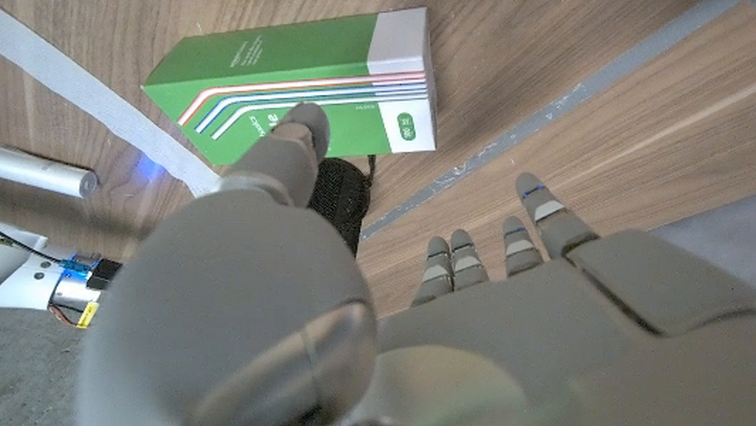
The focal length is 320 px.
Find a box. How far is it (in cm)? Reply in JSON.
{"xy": [229, 81], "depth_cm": 20.8}
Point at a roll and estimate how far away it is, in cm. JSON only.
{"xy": [65, 183], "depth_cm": 36.5}
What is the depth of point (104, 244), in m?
0.532
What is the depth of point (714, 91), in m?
0.270
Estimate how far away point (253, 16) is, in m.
0.235
